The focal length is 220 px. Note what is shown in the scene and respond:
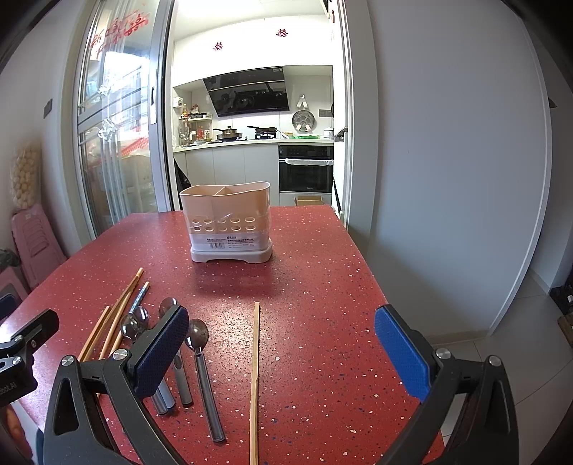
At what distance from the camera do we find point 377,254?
0.61m

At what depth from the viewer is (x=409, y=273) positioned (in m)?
0.61

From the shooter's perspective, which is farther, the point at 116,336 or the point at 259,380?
the point at 116,336

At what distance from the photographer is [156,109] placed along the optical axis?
580 millimetres

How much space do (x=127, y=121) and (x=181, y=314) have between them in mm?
940

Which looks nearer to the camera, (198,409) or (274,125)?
(198,409)

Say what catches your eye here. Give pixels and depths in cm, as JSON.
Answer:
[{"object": "beige utensil holder", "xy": [229, 225], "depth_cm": 35.9}, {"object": "red speckled table", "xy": [315, 286], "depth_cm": 32.7}, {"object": "single chopstick", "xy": [255, 379], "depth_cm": 18.5}]

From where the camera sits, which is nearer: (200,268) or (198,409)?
(198,409)

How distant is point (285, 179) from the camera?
6.683 ft

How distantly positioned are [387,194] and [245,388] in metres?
0.54

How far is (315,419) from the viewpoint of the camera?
0.15 metres

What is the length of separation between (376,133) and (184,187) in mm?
991

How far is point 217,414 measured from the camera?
0.486 feet

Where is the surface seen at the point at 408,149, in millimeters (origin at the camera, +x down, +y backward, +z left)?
(-243, -461, -327)

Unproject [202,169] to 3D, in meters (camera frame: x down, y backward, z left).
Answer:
(-0.787, -2.131, 0.830)

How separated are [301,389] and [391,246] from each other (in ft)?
1.74

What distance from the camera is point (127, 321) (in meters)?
0.23

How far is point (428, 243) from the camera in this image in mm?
557
